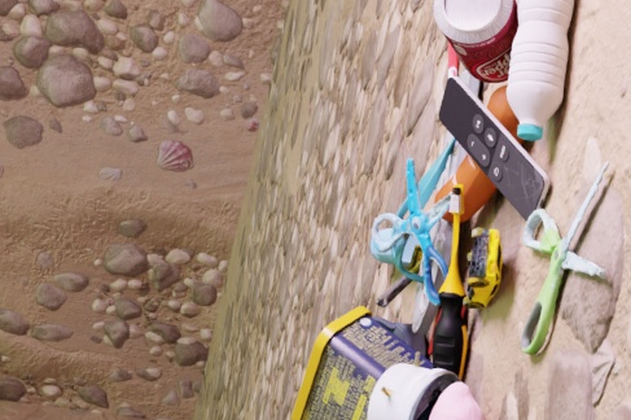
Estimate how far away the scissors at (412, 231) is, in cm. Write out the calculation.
Edge pixels: (446, 145), (438, 303)
Physical span across the line of sight ≈ 14.3 cm
Span in the image = √((446 − 438)² + (303 − 145)²) = 158 px
Focal length ≈ 1190 px
Distance from the camera = focal length × physical span ÷ span in the image = 1190 × 14.3 ÷ 158 = 107.7 cm
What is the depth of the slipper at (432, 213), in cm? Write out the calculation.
Edge pixels: (467, 75), (381, 305)
Physical span across the line of sight ≈ 23.4 cm
Span in the image = √((467 − 381)² + (305 − 75)²) = 246 px
Distance from the camera = focal length × physical span ÷ span in the image = 1190 × 23.4 ÷ 246 = 113.2 cm
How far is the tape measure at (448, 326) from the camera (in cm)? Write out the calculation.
Edge pixels: (451, 295), (443, 365)
Physical span across the line of sight ≈ 6.4 cm
Span in the image = √((451 − 443)² + (365 − 295)²) = 70 px
Distance from the camera = focal length × physical span ÷ span in the image = 1190 × 6.4 ÷ 70 = 108.8 cm
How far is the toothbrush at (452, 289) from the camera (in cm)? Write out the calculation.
Edge pixels: (458, 183), (458, 379)
Physical span across the line of sight ≈ 17.1 cm
Span in the image = 379 − 183 = 196 px
Distance from the camera = focal length × physical span ÷ span in the image = 1190 × 17.1 ÷ 196 = 103.8 cm
